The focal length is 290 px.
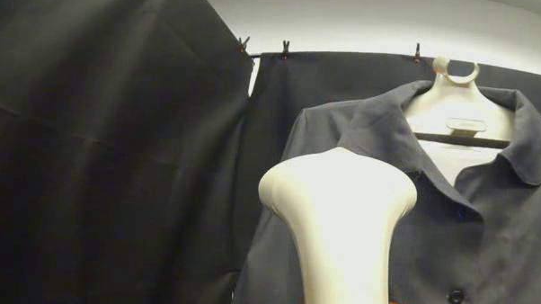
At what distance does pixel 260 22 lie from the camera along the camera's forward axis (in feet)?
7.544

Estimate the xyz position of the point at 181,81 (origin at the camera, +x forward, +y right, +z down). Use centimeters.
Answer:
(90.1, -29.8, -26.0)

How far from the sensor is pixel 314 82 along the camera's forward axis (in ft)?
4.088

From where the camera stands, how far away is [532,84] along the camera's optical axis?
88.0cm

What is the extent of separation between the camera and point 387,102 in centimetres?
32.5

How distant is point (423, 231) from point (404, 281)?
59 mm

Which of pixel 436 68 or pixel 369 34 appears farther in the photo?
pixel 369 34

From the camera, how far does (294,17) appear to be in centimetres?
218.9

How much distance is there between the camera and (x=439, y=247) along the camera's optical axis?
23.2cm

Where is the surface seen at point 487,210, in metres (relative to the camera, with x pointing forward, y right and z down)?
(0.230, 0.214, 0.064)

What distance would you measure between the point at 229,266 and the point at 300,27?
1950 millimetres

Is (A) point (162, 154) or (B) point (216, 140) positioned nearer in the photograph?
(A) point (162, 154)

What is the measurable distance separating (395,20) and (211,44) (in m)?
1.534

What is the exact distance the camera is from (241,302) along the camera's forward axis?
10.29 inches

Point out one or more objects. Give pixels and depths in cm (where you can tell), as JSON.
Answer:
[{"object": "pale hanger", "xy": [456, 108]}, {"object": "cream garment steamer", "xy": [343, 274], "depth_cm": 10.6}]

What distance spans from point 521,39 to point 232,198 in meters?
2.330

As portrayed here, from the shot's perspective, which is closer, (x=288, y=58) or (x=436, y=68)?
(x=436, y=68)

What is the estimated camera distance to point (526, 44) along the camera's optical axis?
4.710 ft
